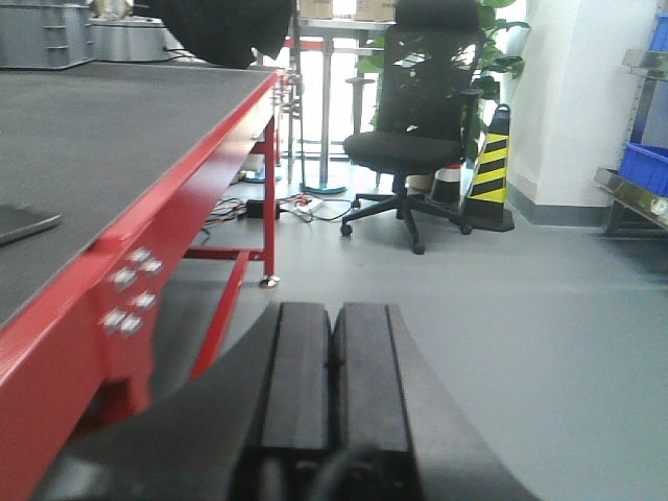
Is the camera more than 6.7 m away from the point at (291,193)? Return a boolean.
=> false
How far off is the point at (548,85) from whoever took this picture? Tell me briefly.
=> Depth: 2.56 m.
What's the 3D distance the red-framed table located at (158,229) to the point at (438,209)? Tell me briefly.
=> approx 2.08 m
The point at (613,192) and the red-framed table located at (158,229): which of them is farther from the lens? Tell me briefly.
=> The point at (613,192), I'd say.
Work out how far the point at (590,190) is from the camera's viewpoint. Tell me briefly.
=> 2.60 m, roughly.
